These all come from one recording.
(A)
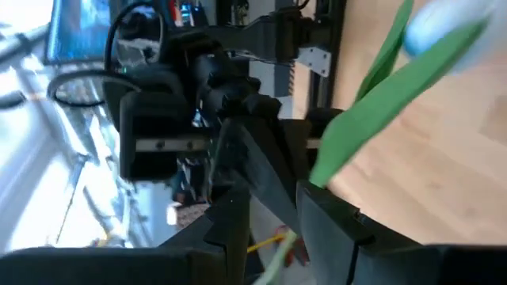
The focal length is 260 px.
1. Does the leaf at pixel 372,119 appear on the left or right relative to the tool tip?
right
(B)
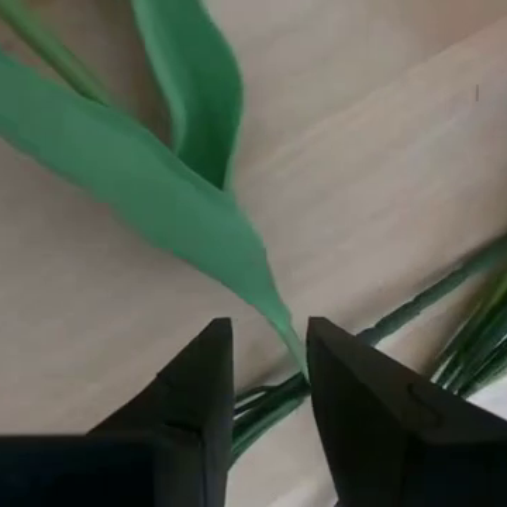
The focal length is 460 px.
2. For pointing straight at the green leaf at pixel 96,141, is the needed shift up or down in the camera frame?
up
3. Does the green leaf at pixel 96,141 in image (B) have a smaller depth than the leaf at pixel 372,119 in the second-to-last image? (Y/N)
Y
